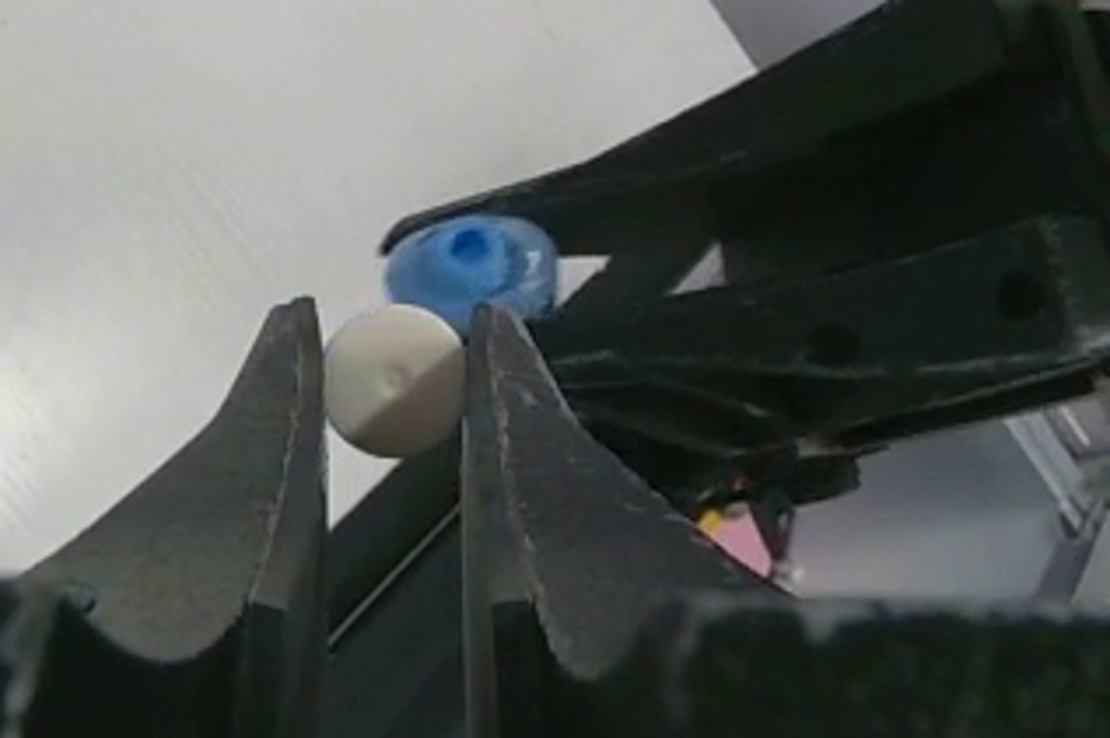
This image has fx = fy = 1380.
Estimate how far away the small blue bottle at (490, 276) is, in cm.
24.9
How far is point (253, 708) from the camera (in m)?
0.064
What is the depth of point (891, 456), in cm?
80.2
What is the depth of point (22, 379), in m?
0.537
